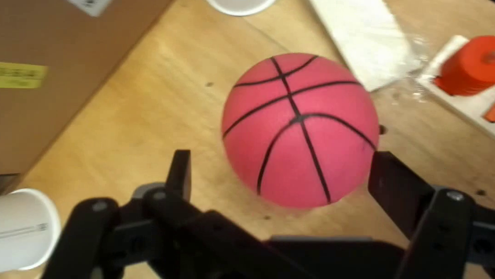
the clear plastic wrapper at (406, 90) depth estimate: 303 mm
